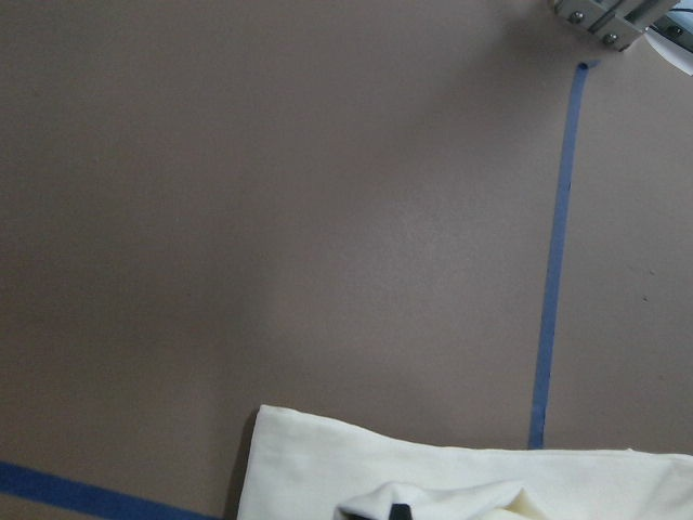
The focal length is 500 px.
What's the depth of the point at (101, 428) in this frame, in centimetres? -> ~20.3 centimetres.
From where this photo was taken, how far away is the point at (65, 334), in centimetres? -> ~20.9 centimetres.
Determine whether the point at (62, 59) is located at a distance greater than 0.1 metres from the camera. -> Yes.
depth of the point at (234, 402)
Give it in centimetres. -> ~22.4 centimetres.
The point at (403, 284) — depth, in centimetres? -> ~27.0 centimetres.
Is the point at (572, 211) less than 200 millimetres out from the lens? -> No.
